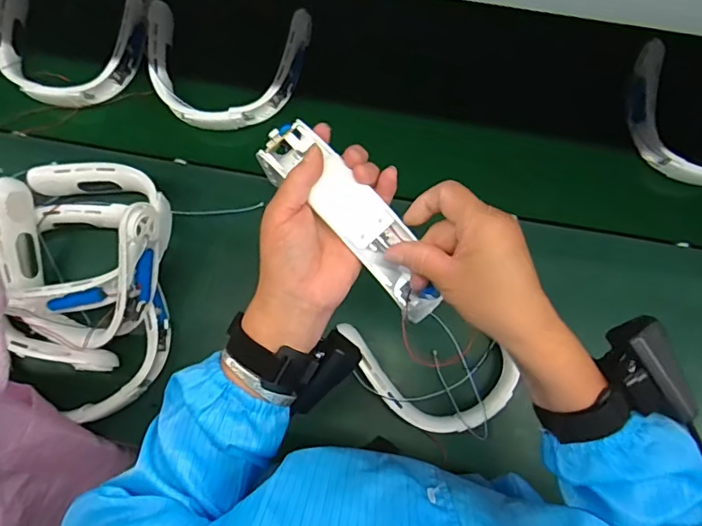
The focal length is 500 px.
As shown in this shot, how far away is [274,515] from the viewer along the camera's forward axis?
0.296 m

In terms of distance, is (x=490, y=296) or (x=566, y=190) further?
(x=566, y=190)

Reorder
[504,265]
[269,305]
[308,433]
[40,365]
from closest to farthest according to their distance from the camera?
1. [504,265]
2. [269,305]
3. [308,433]
4. [40,365]

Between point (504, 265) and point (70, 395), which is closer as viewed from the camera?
point (504, 265)

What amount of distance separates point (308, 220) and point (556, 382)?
0.206 m

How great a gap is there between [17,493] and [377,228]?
537mm

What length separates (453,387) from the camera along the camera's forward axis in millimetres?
654

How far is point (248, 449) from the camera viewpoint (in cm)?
37.8

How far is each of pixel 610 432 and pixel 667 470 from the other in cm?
4.3

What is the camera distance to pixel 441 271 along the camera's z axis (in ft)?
1.129

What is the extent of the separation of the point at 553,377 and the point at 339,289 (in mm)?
162

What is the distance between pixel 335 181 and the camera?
0.377 m

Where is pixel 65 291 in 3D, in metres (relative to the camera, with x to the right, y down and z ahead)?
(-0.349, 0.035, 0.636)

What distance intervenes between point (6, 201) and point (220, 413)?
0.474 m

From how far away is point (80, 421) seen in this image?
25.17 inches

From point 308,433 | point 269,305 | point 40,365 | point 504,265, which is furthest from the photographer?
point 40,365

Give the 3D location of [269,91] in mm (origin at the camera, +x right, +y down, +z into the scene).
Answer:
(-120, -255, 755)

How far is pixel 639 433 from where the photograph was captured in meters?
0.335

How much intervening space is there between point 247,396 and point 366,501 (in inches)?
4.52

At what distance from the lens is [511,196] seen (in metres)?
0.857

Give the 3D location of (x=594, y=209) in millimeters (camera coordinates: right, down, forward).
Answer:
(376, -83, 759)

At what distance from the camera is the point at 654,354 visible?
0.327 meters

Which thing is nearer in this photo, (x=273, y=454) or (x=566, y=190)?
(x=273, y=454)
